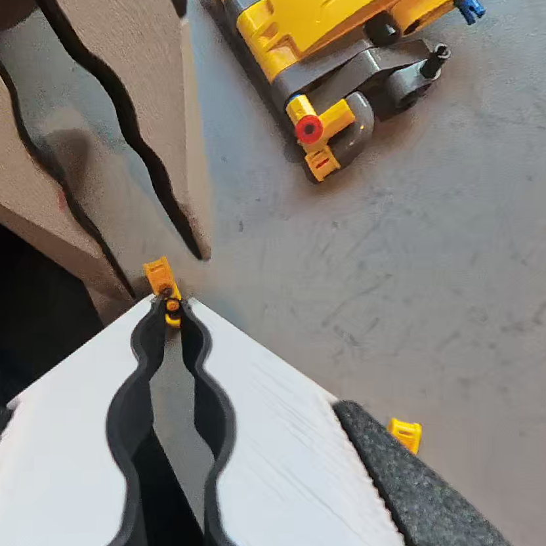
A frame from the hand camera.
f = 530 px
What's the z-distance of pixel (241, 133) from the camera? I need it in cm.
~19.2 cm
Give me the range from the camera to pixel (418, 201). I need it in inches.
~7.4 in
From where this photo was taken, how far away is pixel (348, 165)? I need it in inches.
~7.5 in
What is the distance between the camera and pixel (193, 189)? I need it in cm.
~15.2 cm
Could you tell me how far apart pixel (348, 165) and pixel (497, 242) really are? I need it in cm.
~5.3 cm
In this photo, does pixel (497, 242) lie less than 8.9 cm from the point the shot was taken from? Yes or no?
no
